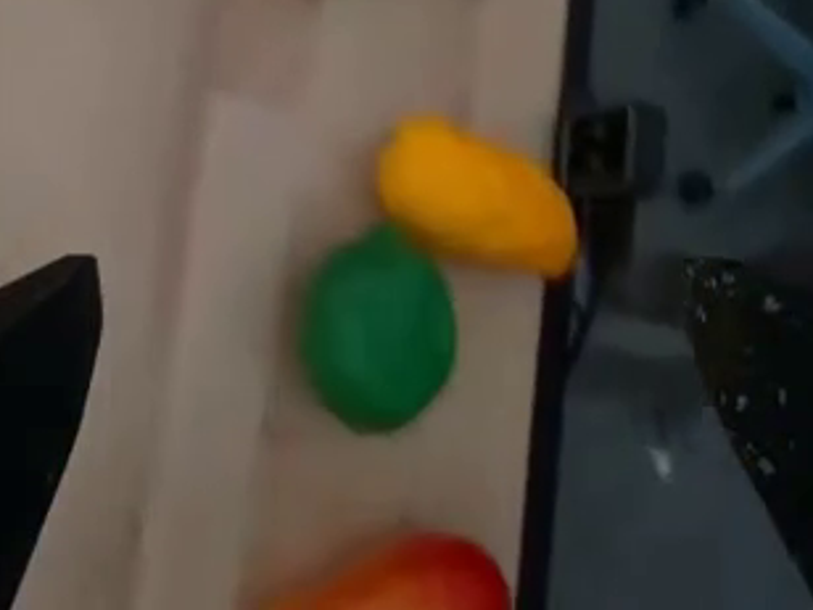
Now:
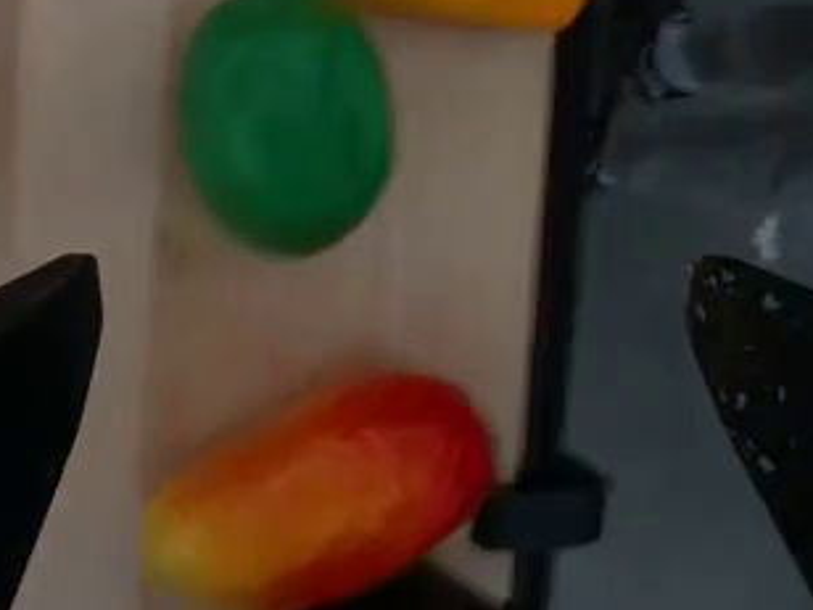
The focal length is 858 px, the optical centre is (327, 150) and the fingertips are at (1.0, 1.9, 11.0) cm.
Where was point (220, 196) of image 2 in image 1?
[326, 384]
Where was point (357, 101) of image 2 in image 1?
[432, 323]
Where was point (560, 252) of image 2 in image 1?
[548, 447]
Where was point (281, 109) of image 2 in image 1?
[378, 324]
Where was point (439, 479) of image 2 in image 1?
out of view
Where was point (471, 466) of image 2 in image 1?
[501, 609]
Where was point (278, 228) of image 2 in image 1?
[366, 411]
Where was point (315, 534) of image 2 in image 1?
out of view
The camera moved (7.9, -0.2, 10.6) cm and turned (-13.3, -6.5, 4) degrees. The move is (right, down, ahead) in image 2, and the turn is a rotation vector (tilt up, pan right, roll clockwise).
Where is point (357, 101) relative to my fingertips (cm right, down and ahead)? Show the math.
In image 1: (432, 323)
Lens distortion: small
With the camera's turn undone = (432, 323) rotated by (13.3, 6.5, -4) degrees = (535, 112)
Shift in x = 535 - 357 = 178 px
Pixels from centre = 535 - 327 = 208 px
Depth = (focal length * move right - pixels from centre * move ahead) / shift = (858 * 7.9 - 208 * 10.6) / 178 = (6778.2 - 2204.8) / 178 = 4573.4 / 178 = 25.7 cm
Right of the camera = (x - centre x) * depth / focal length = (357 - 327) * 25.7 / 858 = 0.9 cm
Down from the camera = (y - centre y) * depth / focal length = (101 - 150) * 25.7 / 858 = -1.5 cm
From the fingertips = (right, down, depth) - fingertips = (0.9, -1.5, 25.7) - (1.0, 1.9, 11.0) = (-0.1, -3.4, 14.7) cm
Between the fingers? no
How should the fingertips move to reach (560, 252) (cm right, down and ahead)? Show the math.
In image 1: (548, 447)
Lens distortion: small
With the camera's turn undone = (548, 447) rotated by (13.3, 6.5, -4) degrees = (655, 225)
Shift in x = 655 - 560 = 95 px
Pixels from centre = 655 - 327 = 328 px
Depth = (focal length * move right - pixels from centre * move ahead) / shift = (858 * 7.9 - 328 * 10.6) / 95 = (6778.2 - 3476.8) / 95 = 3301.4 / 95 = 34.8 cm
Right of the camera = (x - centre x) * depth / focal length = (560 - 327) * 34.8 / 858 = 9.5 cm
Down from the camera = (y - centre y) * depth / focal length = (252 - 150) * 34.8 / 858 = 4.1 cm
From the fingertips = (right, down, depth) - fingertips = (9.5, 4.1, 34.8) - (1.0, 1.9, 11.0) = (8.5, 2.2, 23.8) cm
Between the fingers? no
